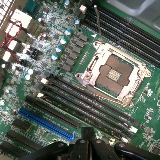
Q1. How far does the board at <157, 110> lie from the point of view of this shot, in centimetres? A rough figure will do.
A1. 21 centimetres

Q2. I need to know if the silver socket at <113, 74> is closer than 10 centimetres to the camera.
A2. Nope

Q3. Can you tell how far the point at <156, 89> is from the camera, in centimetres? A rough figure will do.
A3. 21 centimetres

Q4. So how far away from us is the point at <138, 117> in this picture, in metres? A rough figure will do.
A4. 0.21 metres

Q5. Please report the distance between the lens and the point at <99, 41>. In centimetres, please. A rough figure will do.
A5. 20 centimetres

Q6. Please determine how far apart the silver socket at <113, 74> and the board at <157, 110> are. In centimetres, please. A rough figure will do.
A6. 9 centimetres

